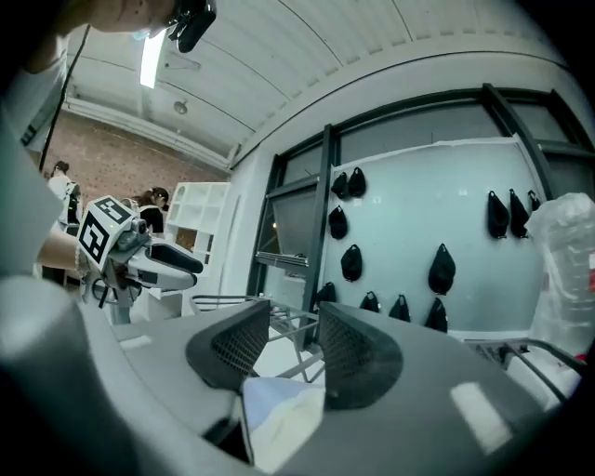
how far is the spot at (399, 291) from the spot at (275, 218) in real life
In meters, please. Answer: 1.541 m.
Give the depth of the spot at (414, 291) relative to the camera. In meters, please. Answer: 0.614 m.
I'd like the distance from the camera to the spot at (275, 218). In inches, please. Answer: 72.6 in.
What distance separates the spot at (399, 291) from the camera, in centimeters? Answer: 67.3 cm.
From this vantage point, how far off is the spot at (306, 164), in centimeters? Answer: 167.2 cm.
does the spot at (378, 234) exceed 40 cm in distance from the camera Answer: Yes.
